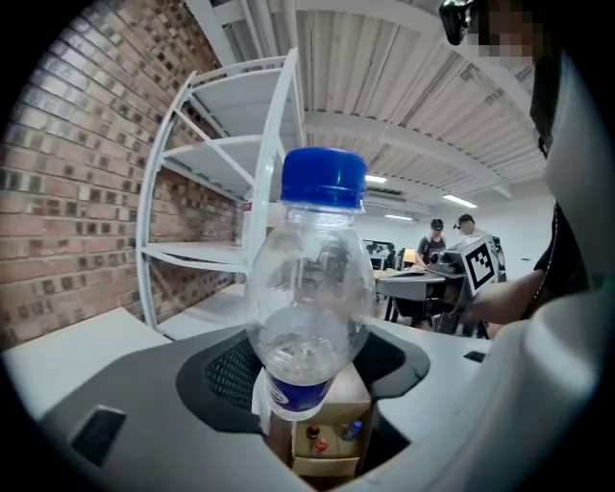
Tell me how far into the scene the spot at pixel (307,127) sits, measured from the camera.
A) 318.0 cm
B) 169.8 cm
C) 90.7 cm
B
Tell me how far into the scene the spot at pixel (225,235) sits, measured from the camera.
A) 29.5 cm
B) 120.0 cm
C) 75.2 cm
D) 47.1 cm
B
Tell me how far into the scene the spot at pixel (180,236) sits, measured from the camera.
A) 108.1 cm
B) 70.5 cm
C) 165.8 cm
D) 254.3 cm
B
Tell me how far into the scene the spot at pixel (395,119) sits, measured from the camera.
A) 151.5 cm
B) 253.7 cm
A
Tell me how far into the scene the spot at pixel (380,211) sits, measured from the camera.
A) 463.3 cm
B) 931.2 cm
A
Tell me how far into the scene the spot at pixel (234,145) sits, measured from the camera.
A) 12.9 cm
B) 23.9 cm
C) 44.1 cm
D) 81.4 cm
C
